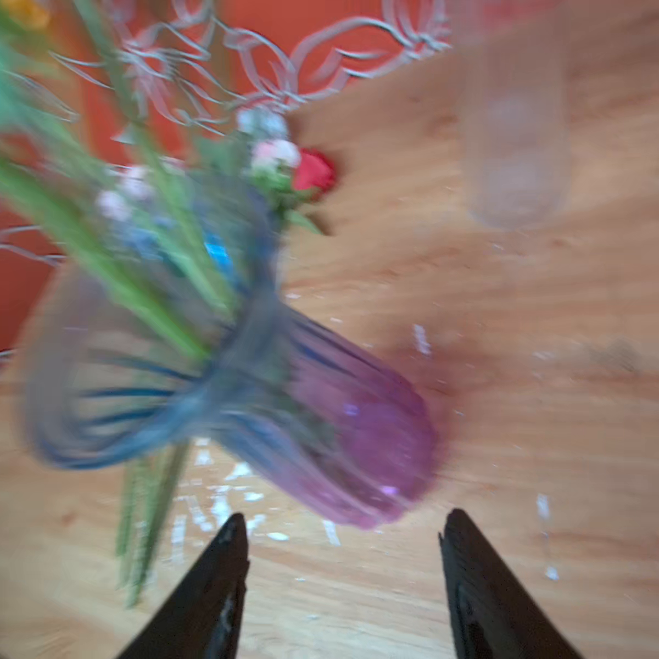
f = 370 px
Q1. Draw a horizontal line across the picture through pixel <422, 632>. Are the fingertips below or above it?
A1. above

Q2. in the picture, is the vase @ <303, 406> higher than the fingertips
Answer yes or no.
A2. yes

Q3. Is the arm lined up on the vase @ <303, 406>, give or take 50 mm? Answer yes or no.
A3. yes

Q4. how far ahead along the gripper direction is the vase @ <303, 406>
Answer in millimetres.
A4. 68

